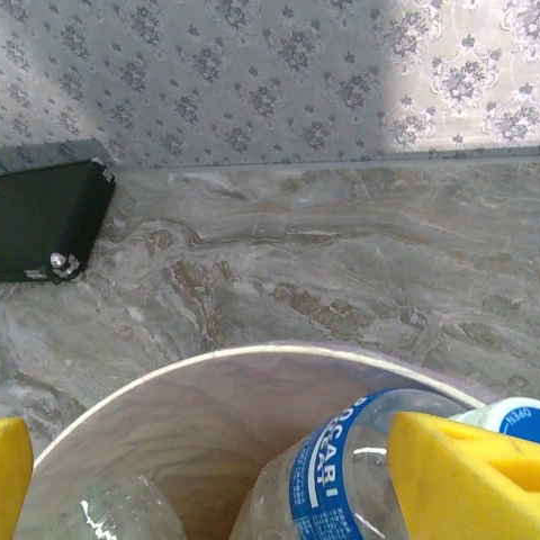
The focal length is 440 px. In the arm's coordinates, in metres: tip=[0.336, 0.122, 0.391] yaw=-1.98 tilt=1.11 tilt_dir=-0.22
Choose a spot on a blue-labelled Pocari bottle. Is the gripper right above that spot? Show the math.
Blue-labelled Pocari bottle: pixel (339, 473)
Spot straight below the gripper: (293, 496)
Gap right in the image ~ 0.020 m
Gap up in the image ~ 0.002 m
Image right, in the arm's axes = (cos(yaw), sin(yaw)) = (cos(-1.98), sin(-1.98)) = (-0.398, -0.917)
Image up, in the arm's axes = (-sin(yaw), cos(yaw)) = (0.917, -0.398)
Move = gap right * image right + gap up * image up = 0.020 * (-0.398, -0.917) + 0.002 * (0.917, -0.398) = (-0.006, -0.019) m
Goal = tip + move = (0.336, 0.122) + (-0.006, -0.019) = (0.330, 0.103) m
Distance to move = sqrt((-0.006)**2 + (-0.019)**2) = 0.01992 m
Lined up (within 0.02 m)? 0.01992 < 0.02, so yes
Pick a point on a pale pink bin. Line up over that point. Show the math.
Pale pink bin: pixel (226, 358)
Spot straight below the gripper: (293, 496)
Gap right in the image ~ -0.020 m
Gap up in the image ~ 0.053 m
Image right, in the arm's axes = (cos(yaw), sin(yaw)) = (cos(-1.98), sin(-1.98)) = (-0.398, -0.917)
Image up, in the arm's axes = (-sin(yaw), cos(yaw)) = (0.917, -0.398)
Move = gap right * image right + gap up * image up = -0.020 * (-0.398, -0.917) + 0.053 * (0.917, -0.398) = (0.057, -0.003) m
Goal = tip + move = (0.336, 0.122) + (0.057, -0.003) = (0.393, 0.119) m
Distance to move = sqrt(0.057**2 + (-0.003)**2) = 0.057 m
Already lined up (within 0.02 m)? 0.057 >= 0.02, so no
